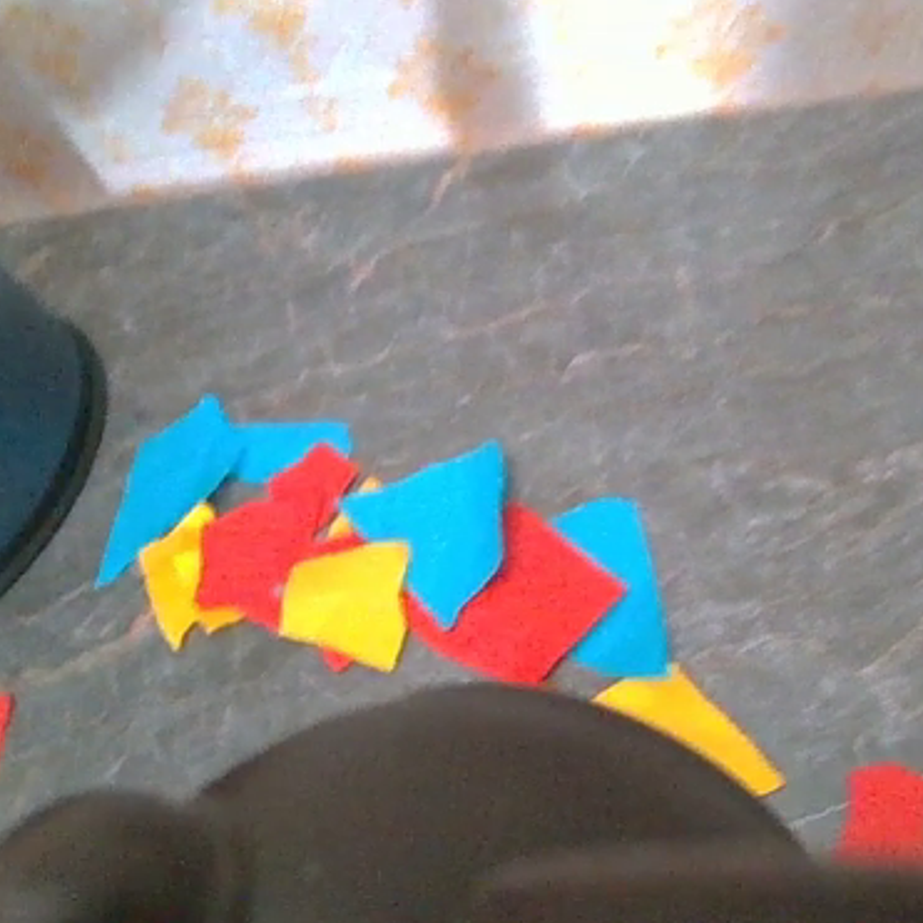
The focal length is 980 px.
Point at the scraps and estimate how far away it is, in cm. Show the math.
Position in the image: (384, 565)
Opposite edges: (342, 656), (345, 549)
Span in the image = √((345 - 342)² + (656 - 549)²) = 107 px
True span ≈ 4.4 cm
Distance = focal length × true span / span in the image = 980 × 4.4 / 107 = 40.3 cm
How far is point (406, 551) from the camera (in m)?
0.392
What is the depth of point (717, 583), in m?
0.354
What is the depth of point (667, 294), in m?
0.434
